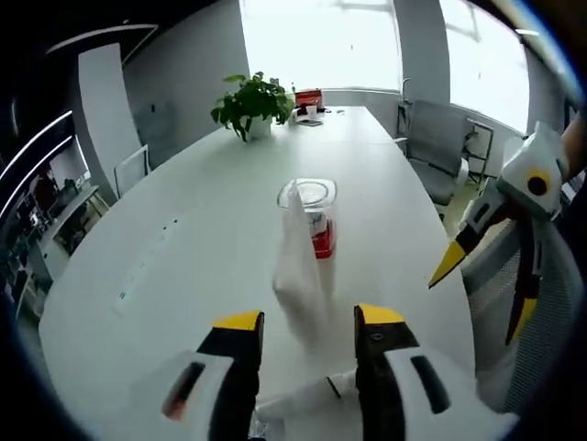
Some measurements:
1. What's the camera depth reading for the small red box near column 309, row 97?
Approximately 131.3 cm
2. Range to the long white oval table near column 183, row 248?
Approximately 34.1 cm
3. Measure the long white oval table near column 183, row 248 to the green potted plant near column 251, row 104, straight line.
Approximately 65.3 cm
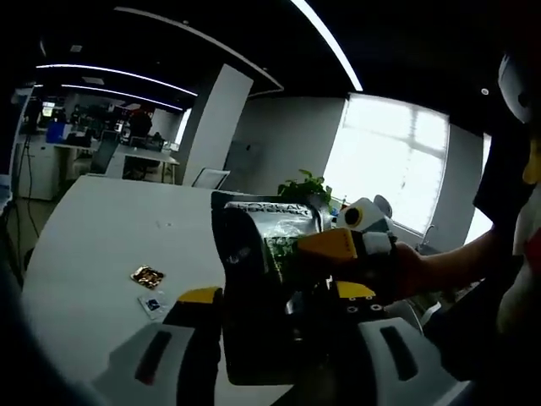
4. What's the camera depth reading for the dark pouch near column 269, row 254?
Approximately 10.9 cm
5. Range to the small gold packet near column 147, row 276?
Approximately 29.8 cm
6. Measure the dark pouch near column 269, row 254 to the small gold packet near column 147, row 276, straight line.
Approximately 36.1 cm
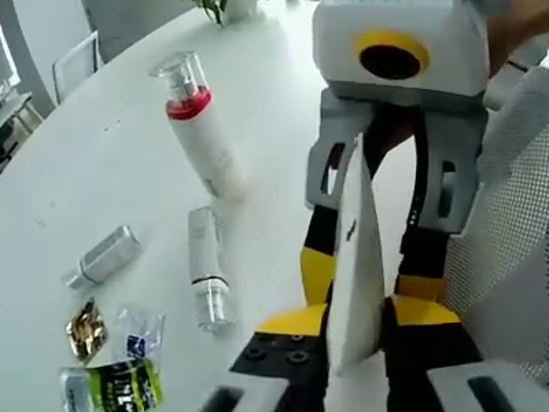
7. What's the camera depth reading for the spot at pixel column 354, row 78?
Approximately 11.0 cm
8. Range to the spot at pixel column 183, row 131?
Approximately 25.2 cm
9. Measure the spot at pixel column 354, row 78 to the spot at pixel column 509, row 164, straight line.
Approximately 18.9 cm
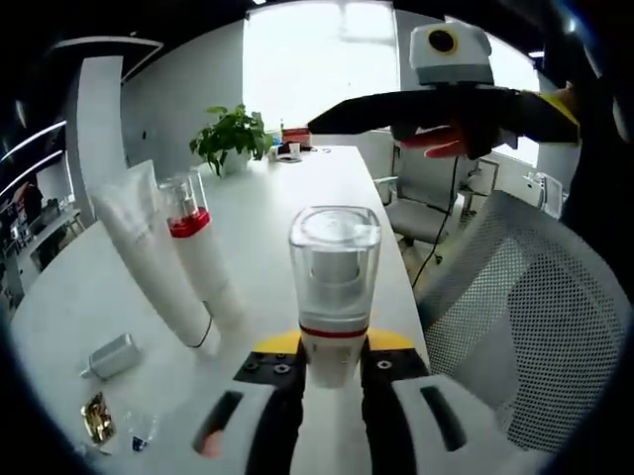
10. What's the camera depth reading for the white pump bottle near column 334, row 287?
Approximately 6.4 cm
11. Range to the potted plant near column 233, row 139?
Approximately 75.2 cm
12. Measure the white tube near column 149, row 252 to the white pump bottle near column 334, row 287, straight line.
Approximately 13.3 cm
